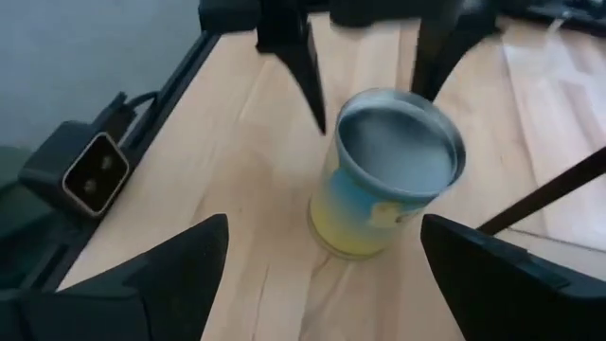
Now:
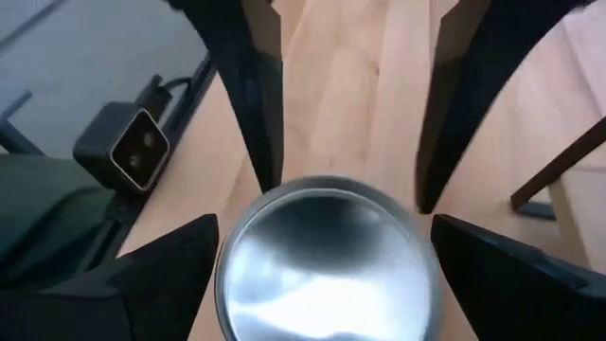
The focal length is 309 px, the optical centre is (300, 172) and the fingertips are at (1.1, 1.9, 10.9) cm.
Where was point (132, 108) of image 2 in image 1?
[89, 131]
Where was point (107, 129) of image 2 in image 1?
[60, 153]
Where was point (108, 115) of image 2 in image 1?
[63, 136]
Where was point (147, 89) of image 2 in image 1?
[107, 110]
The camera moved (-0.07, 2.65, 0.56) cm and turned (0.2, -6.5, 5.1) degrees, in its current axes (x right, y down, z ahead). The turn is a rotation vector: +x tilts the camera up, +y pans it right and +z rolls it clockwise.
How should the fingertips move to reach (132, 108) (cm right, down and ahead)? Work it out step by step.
In image 1: (89, 131)
Lens distortion: small
Corrected for the turn = (89, 131) rotated by (-0.2, 6.5, -5.1) degrees = (134, 151)
Disparity in y = 151 - 108 = 43 px
Pixels from centre = 151 - 172 = -21 px
Depth = (focal length · move down - pixels from centre · move ahead) / disparity = (309 · 2.65 - (-21) · 0.56) / 43 = (818.85 - (-11.76)) / 43 = 830.61 / 43 = 19.3 cm
Right of the camera = (x - centre x) · depth / focal length = (132 - 300) · 19.3 / 309 = -10.5 cm
Down from the camera = (y - centre y) · depth / focal length = (108 - 172) · 19.3 / 309 = -4.0 cm
From the fingertips = (right, down, depth) - fingertips = (-10.5, -4.0, 19.3) - (1.1, 1.9, 10.9) = (-11.6, -5.9, 8.4) cm
Between the fingers? no
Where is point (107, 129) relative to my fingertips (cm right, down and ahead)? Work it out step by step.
In image 1: (60, 153)
Lens distortion: small
Corrected for the turn = (60, 153) rotated by (-0.2, 6.5, -5.1) degrees = (111, 174)
Disparity in y = 174 - 129 = 45 px
Pixels from centre = 174 - 172 = 2 px
Depth = (focal length · move down - pixels from centre · move ahead) / disparity = (309 · 2.65 - 2 · 0.56) / 45 = (818.85 - 1.12) / 45 = 817.73 / 45 = 18.2 cm
Right of the camera = (x - centre x) · depth / focal length = (107 - 300) · 18.2 / 309 = -11.4 cm
Down from the camera = (y - centre y) · depth / focal length = (129 - 172) · 18.2 / 309 = -2.5 cm
From the fingertips = (right, down, depth) - fingertips = (-11.4, -2.5, 18.2) - (1.1, 1.9, 10.9) = (-12.5, -4.4, 7.3) cm
Between the fingers? no
